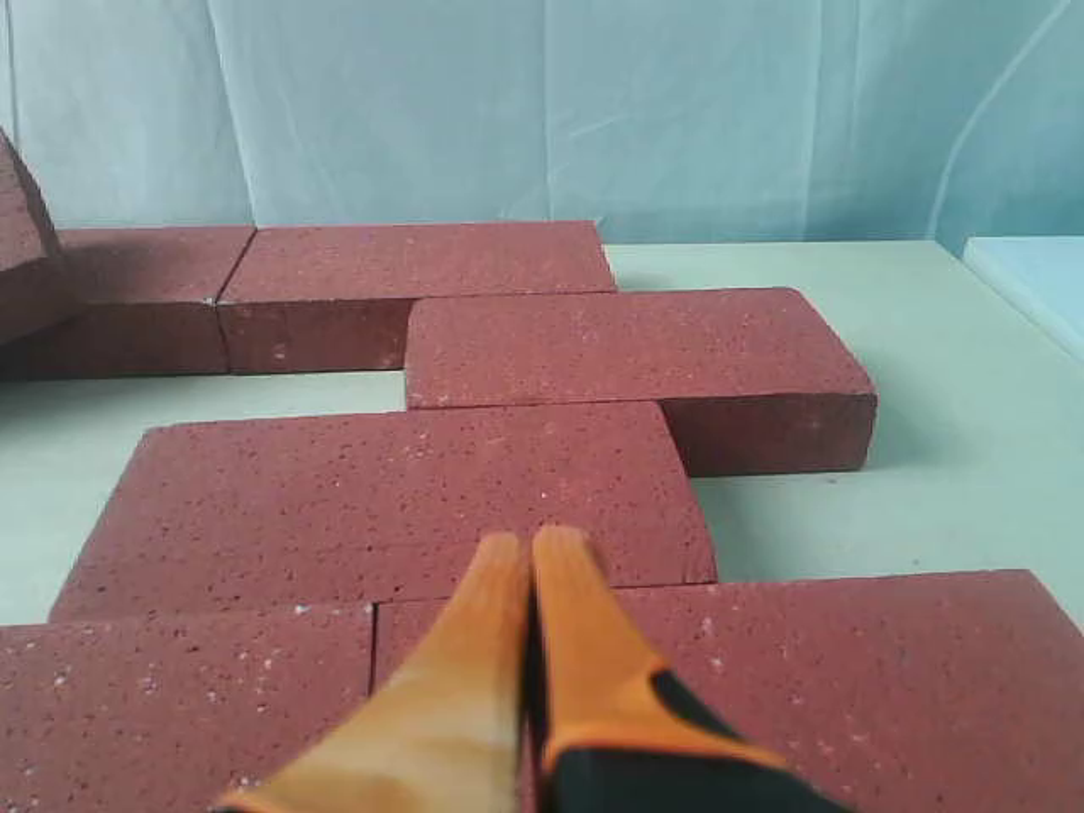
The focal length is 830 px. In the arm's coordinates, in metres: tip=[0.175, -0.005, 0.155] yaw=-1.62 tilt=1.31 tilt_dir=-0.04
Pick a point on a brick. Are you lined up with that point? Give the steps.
Brick: at (409, 498)
Where the gripper would land if lowered vertically: below the image
Gap right in the image: about -0.052 m
Gap up in the image: about 0.168 m
Image right, in the arm's axes = (cos(yaw), sin(yaw)) = (cos(-1.62), sin(-1.62)) = (-0.049, -0.999)
Image up, in the arm's axes = (-sin(yaw), cos(yaw)) = (0.999, -0.049)
Move = gap right * image right + gap up * image up = -0.052 * (-0.049, -0.999) + 0.168 * (0.999, -0.049) = (0.170, 0.044) m
New position = tip + move = (0.175, -0.005) + (0.170, 0.044) = (0.345, 0.039) m
Distance to move = sqrt(0.170^2 + 0.044^2) = 0.176 m
Lined up (within 0.02 m)? 0.176 >= 0.02, so no
